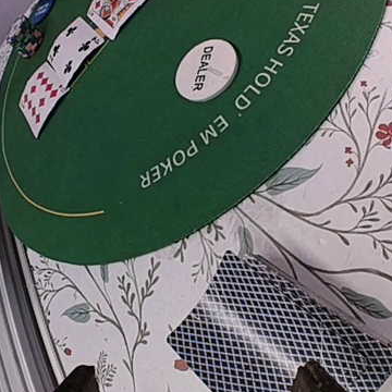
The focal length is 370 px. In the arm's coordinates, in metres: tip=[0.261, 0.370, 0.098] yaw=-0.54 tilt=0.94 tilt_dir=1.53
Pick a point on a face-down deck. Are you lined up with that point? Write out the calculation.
Face-down deck: pixel (282, 352)
Going straight down, the gripper lands at: (279, 358)
Gap right in the image ≈ 0.001 m
Gap up in the image ≈ 0.003 m
Image right, in the arm's axes = (cos(yaw), sin(yaw)) = (cos(-0.54), sin(-0.54)) = (0.858, -0.514)
Image up, in the arm's axes = (-sin(yaw), cos(yaw)) = (0.514, 0.858)
Move = gap right * image right + gap up * image up = 0.001 * (0.858, -0.514) + 0.003 * (0.514, 0.858) = (0.002, 0.002) m
Target = tip + move = (0.261, 0.370) + (0.002, 0.002) = (0.263, 0.372) m
Length of the move = sqrt(0.002^2 + 0.002^2) = 0.003 m
Lined up (within 0.02 m)? 0.003 < 0.02, so yes
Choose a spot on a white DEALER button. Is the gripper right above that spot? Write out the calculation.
White DEALER button: pixel (206, 69)
Going straight down, the gripper lands at: (279, 358)
Gap right in the image ≈ -0.039 m
Gap up in the image ≈ 0.175 m
Image right, in the arm's axes = (cos(yaw), sin(yaw)) = (cos(-0.54), sin(-0.54)) = (0.858, -0.514)
Image up, in the arm's axes = (-sin(yaw), cos(yaw)) = (0.514, 0.858)
Move = gap right * image right + gap up * image up = -0.039 * (0.858, -0.514) + 0.175 * (0.514, 0.858) = (0.056, 0.170) m
Target = tip + move = (0.261, 0.370) + (0.056, 0.170) = (0.317, 0.540) m
Length of the move = sqrt(0.056^2 + 0.170^2) = 0.179 m
Lined up (within 0.02 m)? 0.179 >= 0.02, so no
